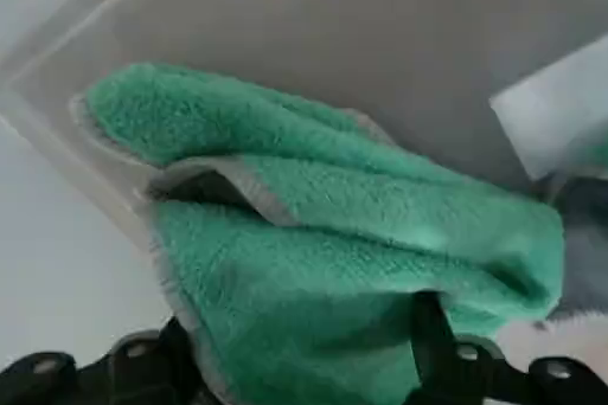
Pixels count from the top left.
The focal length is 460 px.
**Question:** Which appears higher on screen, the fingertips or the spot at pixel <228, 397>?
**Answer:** the fingertips

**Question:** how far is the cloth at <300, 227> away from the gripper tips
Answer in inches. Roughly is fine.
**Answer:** 2 inches

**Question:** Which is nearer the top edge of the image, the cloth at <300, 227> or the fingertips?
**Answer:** the cloth at <300, 227>

